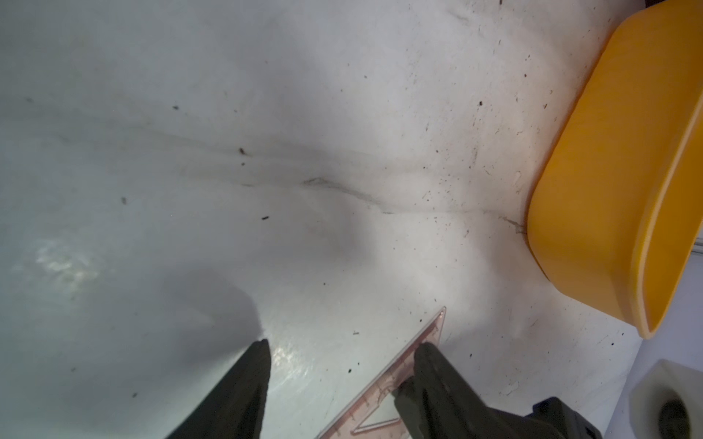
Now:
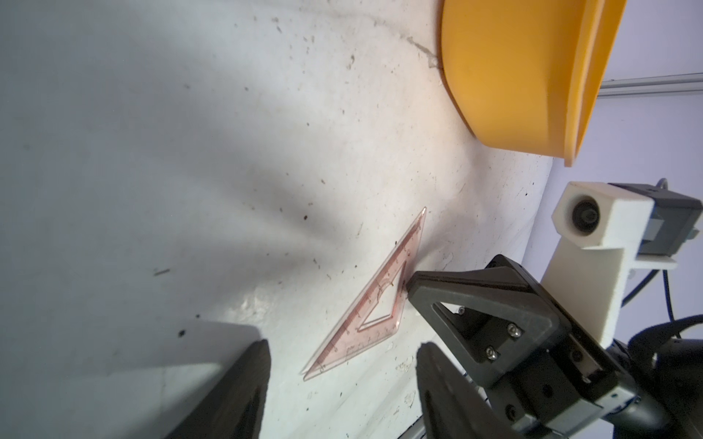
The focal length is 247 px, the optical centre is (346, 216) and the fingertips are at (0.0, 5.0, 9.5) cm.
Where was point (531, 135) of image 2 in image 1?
[603, 301]
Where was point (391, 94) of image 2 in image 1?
[483, 247]
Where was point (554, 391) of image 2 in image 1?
out of view
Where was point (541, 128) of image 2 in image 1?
[612, 301]
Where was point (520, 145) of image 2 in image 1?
[594, 304]
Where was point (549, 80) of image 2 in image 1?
[611, 271]
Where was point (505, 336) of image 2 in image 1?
out of view
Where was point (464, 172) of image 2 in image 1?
[537, 304]
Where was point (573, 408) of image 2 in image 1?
out of view
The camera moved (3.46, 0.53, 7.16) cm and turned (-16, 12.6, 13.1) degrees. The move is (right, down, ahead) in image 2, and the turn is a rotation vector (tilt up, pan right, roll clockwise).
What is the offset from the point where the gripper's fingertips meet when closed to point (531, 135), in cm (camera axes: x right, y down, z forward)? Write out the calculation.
In image 1: (603, 301)
Lens distortion: small, but non-square pixels can throw off triangulation
Depth by eye ≈ 14.8 cm
Right of the camera ≈ 11.1 cm
Down from the camera ≈ -4.6 cm
Offset = (right, down, depth) − fingertips = (11.1, -4.6, 14.8) − (0.0, 5.0, 9.5) = (11.1, -9.6, 5.3) cm
Between the fingers? no
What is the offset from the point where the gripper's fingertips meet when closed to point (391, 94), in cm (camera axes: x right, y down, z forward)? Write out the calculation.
In image 1: (483, 247)
Lens distortion: small, but non-square pixels can throw off triangulation
Depth by eye ≈ 11.1 cm
Right of the camera ≈ 2.1 cm
Down from the camera ≈ -5.1 cm
Offset = (right, down, depth) − fingertips = (2.1, -5.1, 11.1) − (0.0, 5.0, 9.5) = (2.1, -10.1, 1.6) cm
Between the fingers? no
